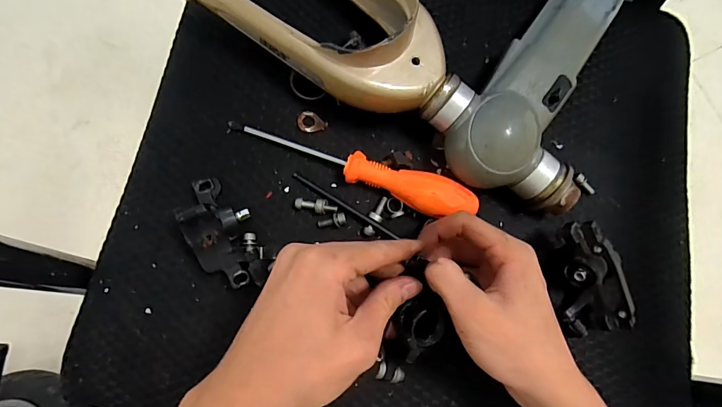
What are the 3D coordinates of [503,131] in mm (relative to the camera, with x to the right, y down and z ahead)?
(103, -52, 286)

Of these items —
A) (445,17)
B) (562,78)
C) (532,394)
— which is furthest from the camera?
(445,17)

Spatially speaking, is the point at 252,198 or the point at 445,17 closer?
the point at 252,198

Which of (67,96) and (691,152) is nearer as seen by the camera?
(67,96)

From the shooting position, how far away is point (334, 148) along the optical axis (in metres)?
0.324

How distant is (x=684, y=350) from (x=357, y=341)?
284 millimetres

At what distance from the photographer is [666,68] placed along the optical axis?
36.3 cm

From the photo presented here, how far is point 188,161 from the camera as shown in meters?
0.301

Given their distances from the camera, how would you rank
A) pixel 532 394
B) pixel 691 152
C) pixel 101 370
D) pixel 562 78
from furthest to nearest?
pixel 691 152 → pixel 562 78 → pixel 101 370 → pixel 532 394

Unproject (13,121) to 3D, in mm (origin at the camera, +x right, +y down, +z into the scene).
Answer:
(-652, -153, 733)

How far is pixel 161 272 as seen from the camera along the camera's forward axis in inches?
11.39

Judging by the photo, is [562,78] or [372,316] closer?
[372,316]

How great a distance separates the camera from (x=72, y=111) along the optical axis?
0.755m

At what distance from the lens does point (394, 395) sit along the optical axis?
29.4 cm

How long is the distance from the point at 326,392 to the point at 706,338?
971mm

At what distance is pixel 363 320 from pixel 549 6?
0.992 feet

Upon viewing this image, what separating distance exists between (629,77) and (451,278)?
27.0cm

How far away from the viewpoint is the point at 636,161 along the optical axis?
1.127ft

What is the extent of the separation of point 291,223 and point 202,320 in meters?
0.095

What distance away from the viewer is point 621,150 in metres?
0.343

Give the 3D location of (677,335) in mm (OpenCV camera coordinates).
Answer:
(253, 105, 323)

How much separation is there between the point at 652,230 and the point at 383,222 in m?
0.226

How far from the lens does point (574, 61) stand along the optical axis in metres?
0.322
